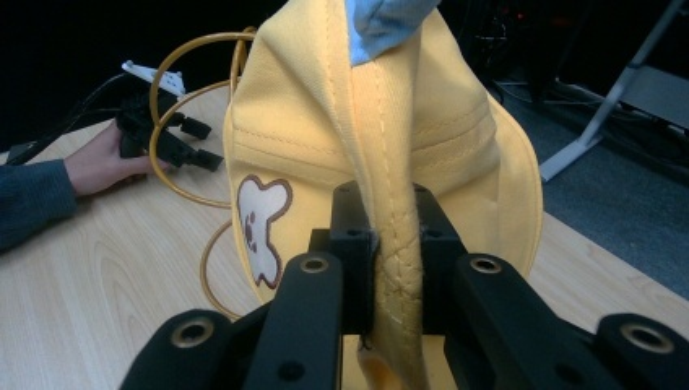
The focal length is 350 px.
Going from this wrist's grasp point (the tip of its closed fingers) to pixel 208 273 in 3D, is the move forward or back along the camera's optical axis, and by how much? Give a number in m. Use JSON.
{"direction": "forward", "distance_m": 0.280}

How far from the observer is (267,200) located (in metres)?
0.14

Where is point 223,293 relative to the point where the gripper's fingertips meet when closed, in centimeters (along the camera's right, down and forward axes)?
(-13.8, 9.9, 26.5)

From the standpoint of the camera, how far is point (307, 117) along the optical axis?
0.12 meters

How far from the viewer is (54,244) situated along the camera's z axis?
1.343 feet

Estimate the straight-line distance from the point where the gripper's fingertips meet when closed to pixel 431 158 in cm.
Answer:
3.6

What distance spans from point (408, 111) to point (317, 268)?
4.2 centimetres

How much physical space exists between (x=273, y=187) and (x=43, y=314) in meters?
0.37

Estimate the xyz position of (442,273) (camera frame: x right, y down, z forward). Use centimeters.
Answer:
(2.2, 1.8, 7.9)

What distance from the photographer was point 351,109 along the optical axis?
0.08 m

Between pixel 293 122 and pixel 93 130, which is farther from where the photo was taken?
pixel 93 130

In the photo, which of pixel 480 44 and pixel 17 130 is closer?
pixel 17 130

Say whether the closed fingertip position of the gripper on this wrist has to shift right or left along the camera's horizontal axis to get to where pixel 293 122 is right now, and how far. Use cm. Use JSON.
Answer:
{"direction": "left", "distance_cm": 2.7}

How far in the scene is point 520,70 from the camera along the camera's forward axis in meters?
1.95

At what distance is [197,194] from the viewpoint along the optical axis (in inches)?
18.63

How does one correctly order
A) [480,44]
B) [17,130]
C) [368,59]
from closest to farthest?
[368,59], [17,130], [480,44]

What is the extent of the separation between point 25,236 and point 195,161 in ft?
0.67

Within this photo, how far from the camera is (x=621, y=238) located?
1.21 m

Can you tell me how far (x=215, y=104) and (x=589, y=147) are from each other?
155.9cm

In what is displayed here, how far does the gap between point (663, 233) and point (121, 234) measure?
1.61 meters

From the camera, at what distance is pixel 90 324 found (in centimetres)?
34.9

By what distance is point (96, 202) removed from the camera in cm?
45.6

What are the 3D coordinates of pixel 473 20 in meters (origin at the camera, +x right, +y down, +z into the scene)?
(0.534, -0.717, 1.444)

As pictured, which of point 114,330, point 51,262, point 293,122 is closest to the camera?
point 293,122

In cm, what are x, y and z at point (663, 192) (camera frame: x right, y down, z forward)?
(125.2, -0.8, 137.2)

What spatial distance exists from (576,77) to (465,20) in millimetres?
821

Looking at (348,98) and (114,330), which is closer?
(348,98)
